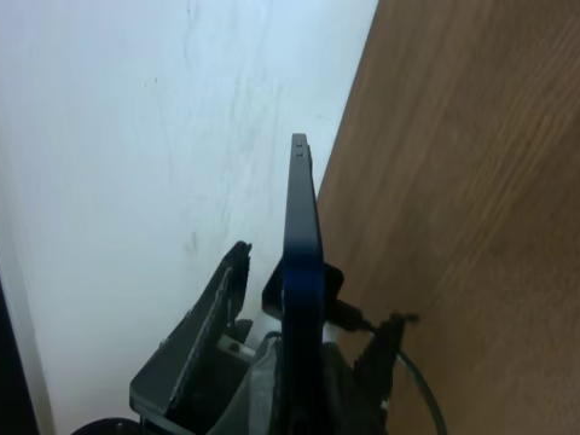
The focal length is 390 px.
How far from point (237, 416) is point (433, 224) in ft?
1.180

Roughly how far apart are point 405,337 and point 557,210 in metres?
0.218

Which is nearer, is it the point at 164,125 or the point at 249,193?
the point at 164,125

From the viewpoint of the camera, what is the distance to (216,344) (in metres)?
0.211

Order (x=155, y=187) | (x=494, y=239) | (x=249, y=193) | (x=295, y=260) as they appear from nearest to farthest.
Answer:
(x=295, y=260)
(x=494, y=239)
(x=155, y=187)
(x=249, y=193)

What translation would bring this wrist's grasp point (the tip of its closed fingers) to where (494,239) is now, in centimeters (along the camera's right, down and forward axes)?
(17.1, -1.5, 23.1)

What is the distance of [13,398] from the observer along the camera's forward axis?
564mm

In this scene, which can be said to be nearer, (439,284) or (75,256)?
(439,284)

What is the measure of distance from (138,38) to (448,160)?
308mm

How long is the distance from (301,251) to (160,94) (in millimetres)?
366

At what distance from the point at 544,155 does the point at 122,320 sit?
542mm

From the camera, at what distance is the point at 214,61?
0.401 meters

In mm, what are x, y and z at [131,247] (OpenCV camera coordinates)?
(-196, 37, 493)

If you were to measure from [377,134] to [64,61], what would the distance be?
31.7cm

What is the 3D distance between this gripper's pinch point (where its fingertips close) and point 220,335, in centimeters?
12.7

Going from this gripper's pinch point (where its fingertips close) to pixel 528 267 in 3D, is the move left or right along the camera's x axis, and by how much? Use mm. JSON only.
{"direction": "right", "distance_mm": 185}

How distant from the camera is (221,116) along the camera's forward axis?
1.446ft

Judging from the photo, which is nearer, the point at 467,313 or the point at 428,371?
the point at 467,313

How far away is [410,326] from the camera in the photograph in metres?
0.425

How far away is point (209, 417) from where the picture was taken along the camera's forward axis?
0.183m

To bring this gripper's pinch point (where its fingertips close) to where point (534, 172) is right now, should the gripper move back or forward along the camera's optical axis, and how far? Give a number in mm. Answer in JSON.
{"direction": "forward", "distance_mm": 197}

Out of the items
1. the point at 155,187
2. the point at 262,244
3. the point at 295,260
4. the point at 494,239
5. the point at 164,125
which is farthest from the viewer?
the point at 262,244

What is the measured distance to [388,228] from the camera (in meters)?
0.444

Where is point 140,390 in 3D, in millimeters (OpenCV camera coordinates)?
(-63, 74, 169)

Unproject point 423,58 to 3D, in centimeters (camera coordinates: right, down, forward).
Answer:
(13.3, -15.8, 38.1)

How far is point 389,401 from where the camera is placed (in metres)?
0.463

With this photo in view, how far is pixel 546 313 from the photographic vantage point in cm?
29.1
